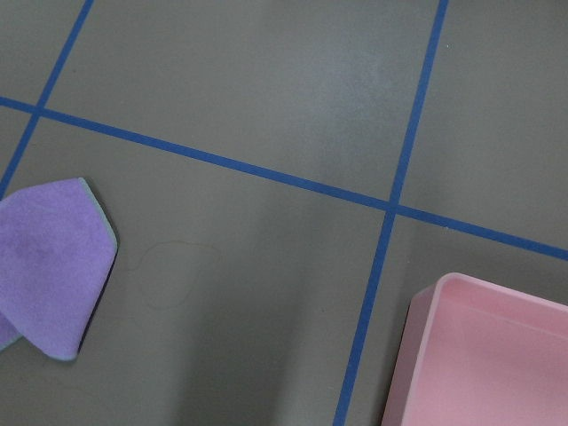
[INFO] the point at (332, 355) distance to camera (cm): 39.0
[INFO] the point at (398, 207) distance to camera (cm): 41.9
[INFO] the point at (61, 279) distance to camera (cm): 38.2
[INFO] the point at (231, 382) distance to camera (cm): 38.8
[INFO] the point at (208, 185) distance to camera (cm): 43.2
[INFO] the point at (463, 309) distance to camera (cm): 39.1
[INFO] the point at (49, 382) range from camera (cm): 39.5
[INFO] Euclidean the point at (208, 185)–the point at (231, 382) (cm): 19.7
